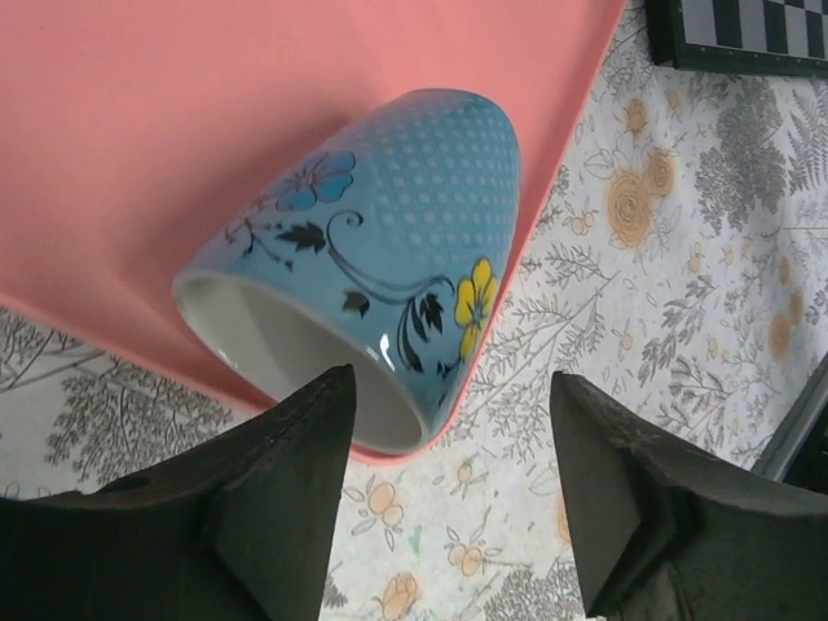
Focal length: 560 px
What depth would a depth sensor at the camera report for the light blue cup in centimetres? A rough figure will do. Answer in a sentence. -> Relative to the camera, the light blue cup sits at a depth of 14 cm.
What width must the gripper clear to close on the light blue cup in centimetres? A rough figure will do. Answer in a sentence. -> A gripper closing on the light blue cup needs an opening of about 7 cm.
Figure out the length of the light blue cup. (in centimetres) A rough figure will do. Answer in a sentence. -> End to end, the light blue cup spans about 12 cm.
